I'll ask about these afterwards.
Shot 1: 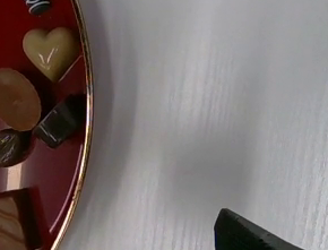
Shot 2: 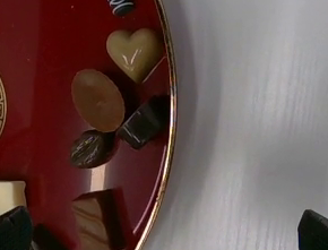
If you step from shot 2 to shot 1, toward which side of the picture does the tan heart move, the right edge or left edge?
left edge

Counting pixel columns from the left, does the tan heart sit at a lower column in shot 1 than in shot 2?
yes

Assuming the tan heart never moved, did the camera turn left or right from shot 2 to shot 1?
right

